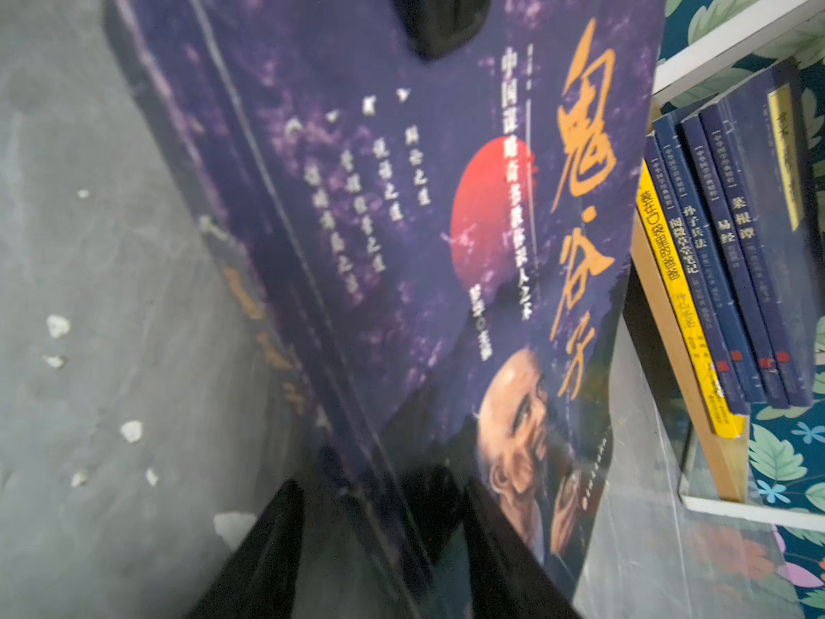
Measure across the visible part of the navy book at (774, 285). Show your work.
Actual size: about 19.4 cm
Opposite edges: (747, 78), (790, 403)
Size in the image = sqrt((790 - 747)^2 + (403 - 78)^2) = 328 px
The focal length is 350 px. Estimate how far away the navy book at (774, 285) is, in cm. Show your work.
Distance = focal length * actual size / size in the image = 350 * 19.4 / 328 = 20.7 cm
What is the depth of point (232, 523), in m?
0.090
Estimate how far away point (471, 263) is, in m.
0.088
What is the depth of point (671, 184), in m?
0.219
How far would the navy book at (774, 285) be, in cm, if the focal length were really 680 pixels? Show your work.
Distance = focal length * actual size / size in the image = 680 * 19.4 / 328 = 40.2 cm
